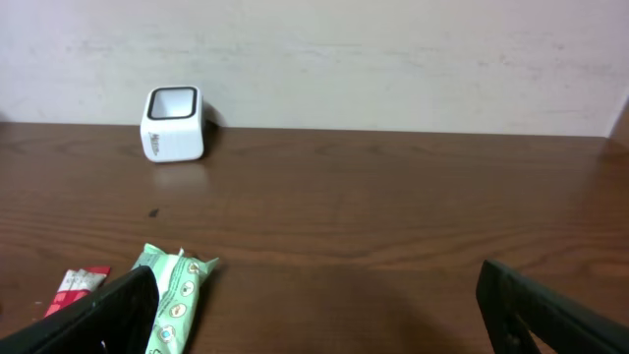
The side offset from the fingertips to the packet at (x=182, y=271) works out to 108 mm to the left.
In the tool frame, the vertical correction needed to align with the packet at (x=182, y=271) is 111 mm down.
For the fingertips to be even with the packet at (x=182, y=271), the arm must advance 134 mm.
